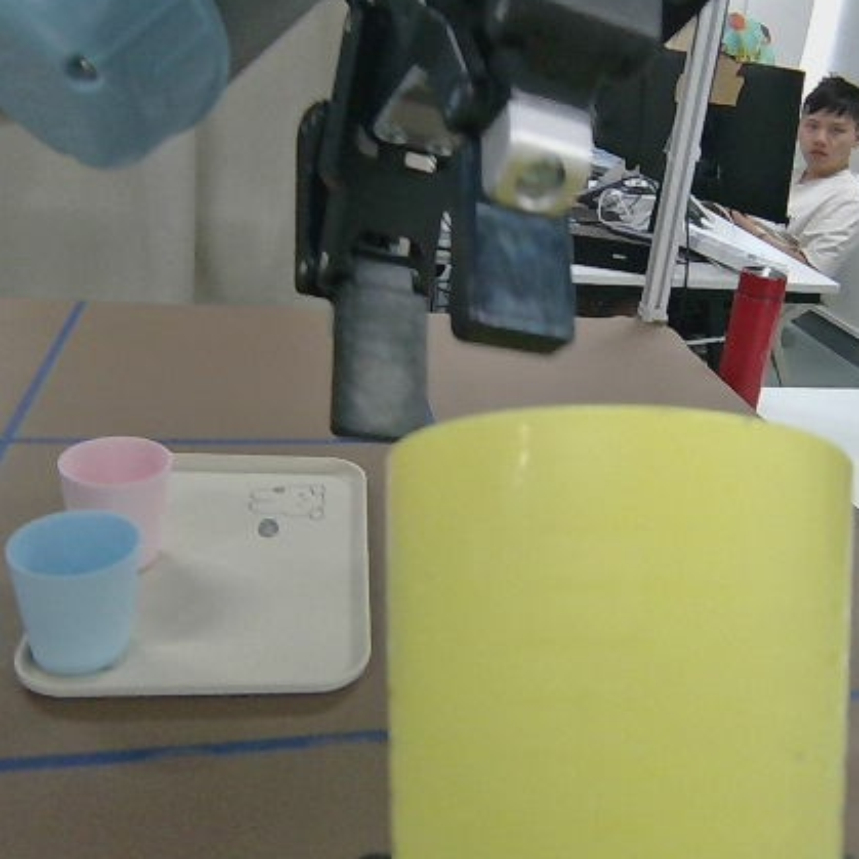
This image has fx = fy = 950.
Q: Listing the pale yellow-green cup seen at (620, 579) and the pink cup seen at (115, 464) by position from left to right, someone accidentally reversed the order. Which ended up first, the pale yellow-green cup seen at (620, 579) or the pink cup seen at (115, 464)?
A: the pale yellow-green cup
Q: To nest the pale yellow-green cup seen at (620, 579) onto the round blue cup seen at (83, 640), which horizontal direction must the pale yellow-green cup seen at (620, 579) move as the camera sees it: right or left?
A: left
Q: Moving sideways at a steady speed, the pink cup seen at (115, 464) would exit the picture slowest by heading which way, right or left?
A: right
